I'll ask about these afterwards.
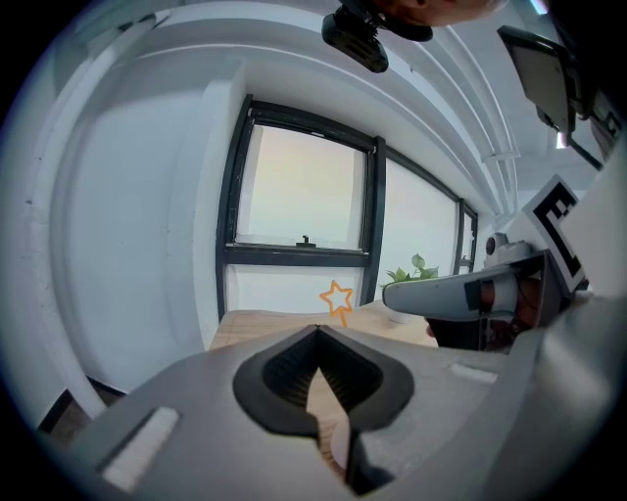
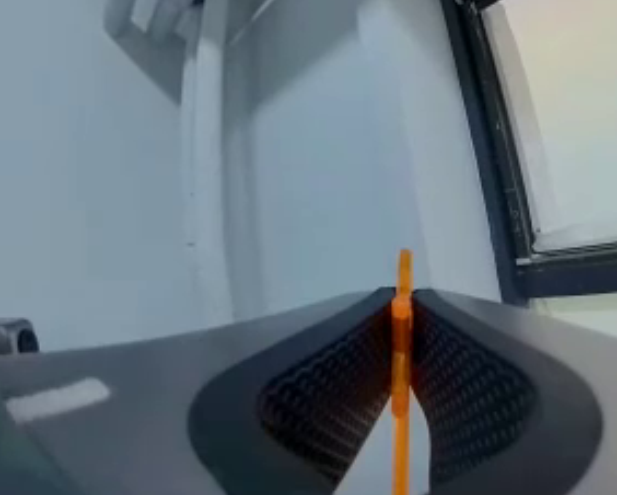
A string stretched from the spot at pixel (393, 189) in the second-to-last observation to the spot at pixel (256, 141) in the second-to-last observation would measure 943 mm.
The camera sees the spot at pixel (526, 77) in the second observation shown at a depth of 566 mm.
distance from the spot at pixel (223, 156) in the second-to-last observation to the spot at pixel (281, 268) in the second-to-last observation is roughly 598 mm
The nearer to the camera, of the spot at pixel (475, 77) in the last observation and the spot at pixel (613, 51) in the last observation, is the spot at pixel (613, 51) in the last observation.
